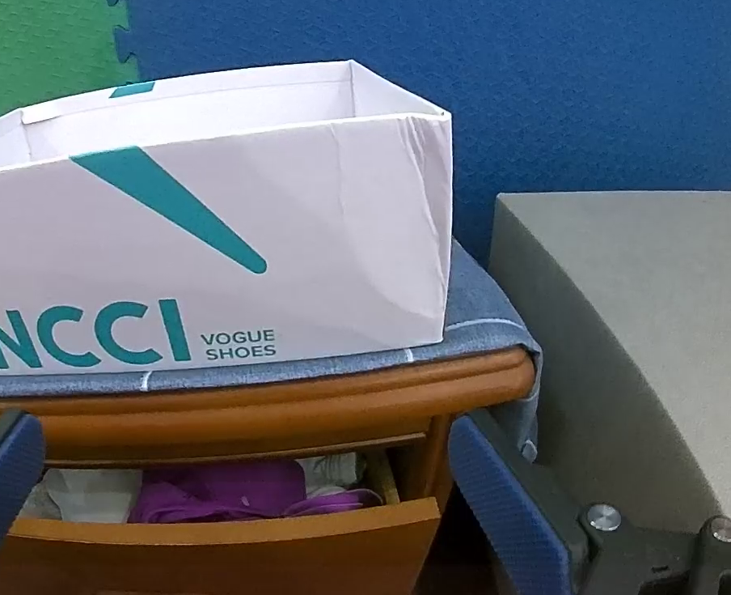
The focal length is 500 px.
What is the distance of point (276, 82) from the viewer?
14.48 inches

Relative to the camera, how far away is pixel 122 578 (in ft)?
0.862

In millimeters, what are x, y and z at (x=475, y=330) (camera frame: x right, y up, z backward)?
(59, -18, -260)

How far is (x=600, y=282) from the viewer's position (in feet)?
1.204

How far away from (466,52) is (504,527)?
1.874 feet

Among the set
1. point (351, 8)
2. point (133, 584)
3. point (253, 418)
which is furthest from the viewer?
point (351, 8)

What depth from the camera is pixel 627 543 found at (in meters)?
0.070

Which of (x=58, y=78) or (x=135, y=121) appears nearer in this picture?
(x=135, y=121)

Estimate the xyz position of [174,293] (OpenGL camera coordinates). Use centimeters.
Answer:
(-8.2, 0.1, -20.4)

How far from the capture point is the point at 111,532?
24.1 centimetres

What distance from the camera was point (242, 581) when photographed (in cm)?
27.6

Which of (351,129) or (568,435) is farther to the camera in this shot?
(568,435)

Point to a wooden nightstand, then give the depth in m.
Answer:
[173, 421], 0.219 m

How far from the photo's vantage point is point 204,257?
197 mm

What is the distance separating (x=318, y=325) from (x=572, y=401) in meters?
0.247

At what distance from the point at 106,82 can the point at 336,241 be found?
0.488 meters

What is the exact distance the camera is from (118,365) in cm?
22.1

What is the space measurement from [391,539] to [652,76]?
2.181 feet
